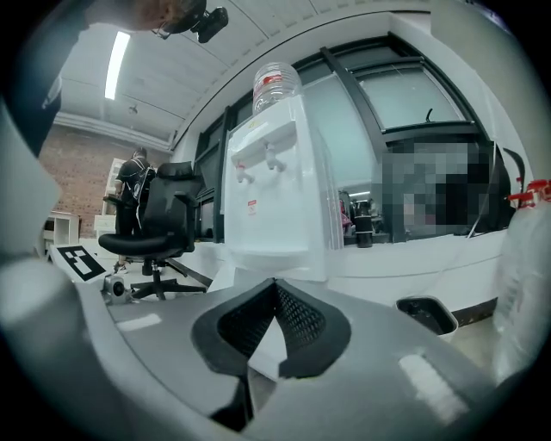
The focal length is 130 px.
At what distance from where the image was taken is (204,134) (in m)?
2.220

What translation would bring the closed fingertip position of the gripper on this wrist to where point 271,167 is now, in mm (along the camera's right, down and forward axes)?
(-2, -162, 166)

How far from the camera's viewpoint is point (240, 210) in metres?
0.383

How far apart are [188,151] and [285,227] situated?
2688mm

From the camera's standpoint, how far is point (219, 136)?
198.2cm

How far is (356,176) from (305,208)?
0.789 m

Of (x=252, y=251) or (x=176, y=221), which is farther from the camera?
(x=176, y=221)

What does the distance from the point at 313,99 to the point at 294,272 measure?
1.472 m

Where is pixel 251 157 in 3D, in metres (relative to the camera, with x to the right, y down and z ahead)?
(-0.071, -0.181, 0.366)

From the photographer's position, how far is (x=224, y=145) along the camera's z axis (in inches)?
63.77

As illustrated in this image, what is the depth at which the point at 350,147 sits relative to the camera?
0.803 metres

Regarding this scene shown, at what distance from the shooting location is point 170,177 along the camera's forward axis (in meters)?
0.960

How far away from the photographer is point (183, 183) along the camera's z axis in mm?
989

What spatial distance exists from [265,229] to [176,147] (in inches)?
133.00

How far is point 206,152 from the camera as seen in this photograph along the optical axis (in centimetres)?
186.7

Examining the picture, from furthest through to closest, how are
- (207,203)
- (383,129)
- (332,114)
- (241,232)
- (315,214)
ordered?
(207,203) > (332,114) > (383,129) > (241,232) > (315,214)

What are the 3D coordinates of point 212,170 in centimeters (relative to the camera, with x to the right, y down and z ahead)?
(-99.0, -74.2, 184.9)

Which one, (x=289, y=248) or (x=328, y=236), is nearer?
(x=328, y=236)

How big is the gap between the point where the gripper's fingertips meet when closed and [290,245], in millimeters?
171

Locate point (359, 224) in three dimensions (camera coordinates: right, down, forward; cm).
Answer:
(43.9, 3.6, 61.4)

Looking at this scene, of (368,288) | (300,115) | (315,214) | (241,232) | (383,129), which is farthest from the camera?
(383,129)

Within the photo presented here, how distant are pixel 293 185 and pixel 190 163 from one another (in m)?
1.175

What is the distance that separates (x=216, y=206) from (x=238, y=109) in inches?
65.89

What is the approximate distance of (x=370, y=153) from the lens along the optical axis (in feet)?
2.377

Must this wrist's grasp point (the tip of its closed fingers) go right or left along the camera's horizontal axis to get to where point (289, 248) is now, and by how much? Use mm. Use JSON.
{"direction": "right", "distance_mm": 36}

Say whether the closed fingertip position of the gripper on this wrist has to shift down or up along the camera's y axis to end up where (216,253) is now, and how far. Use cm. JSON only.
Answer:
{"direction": "down", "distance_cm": 24.1}

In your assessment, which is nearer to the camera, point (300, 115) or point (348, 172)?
point (300, 115)
